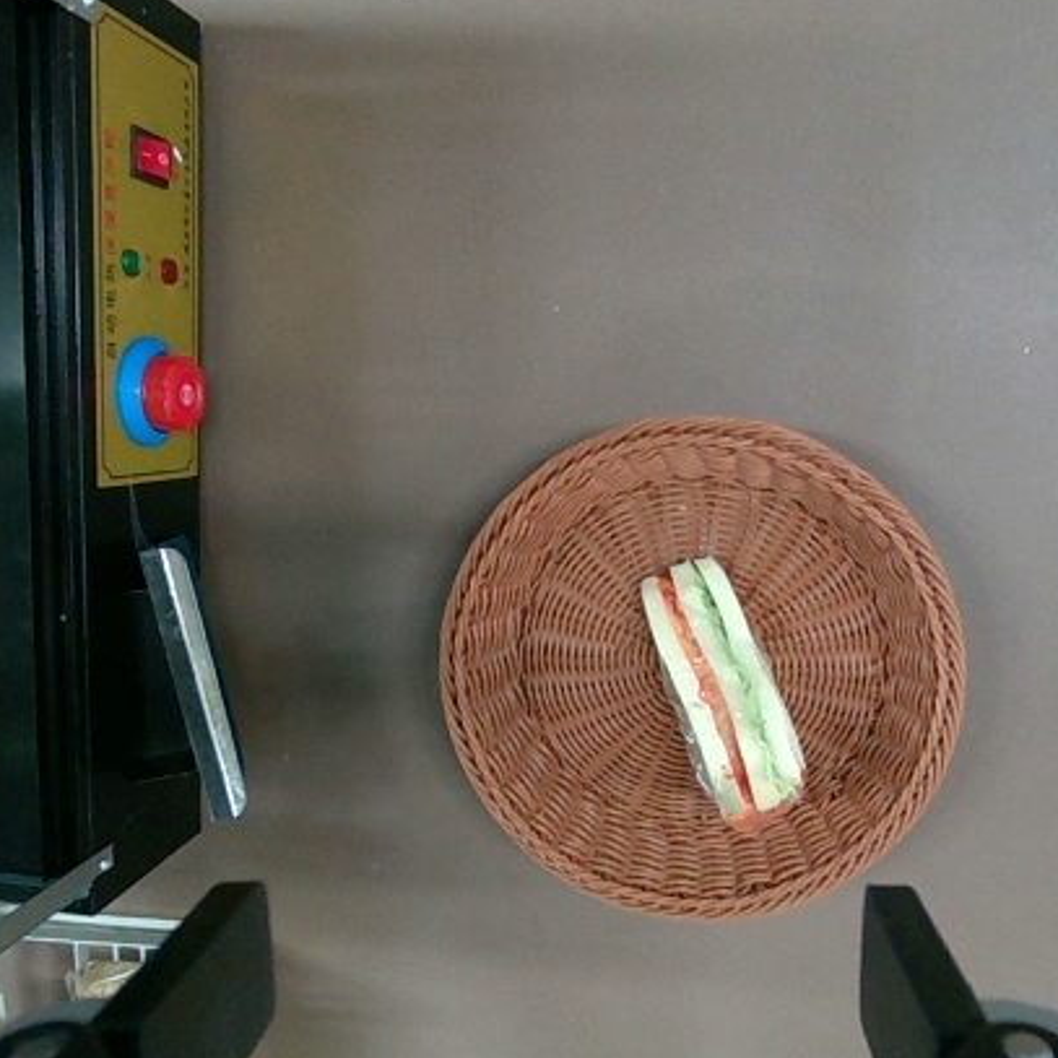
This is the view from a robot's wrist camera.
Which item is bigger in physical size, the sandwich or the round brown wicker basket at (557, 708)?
round brown wicker basket
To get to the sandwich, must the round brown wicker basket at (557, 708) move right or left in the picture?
right
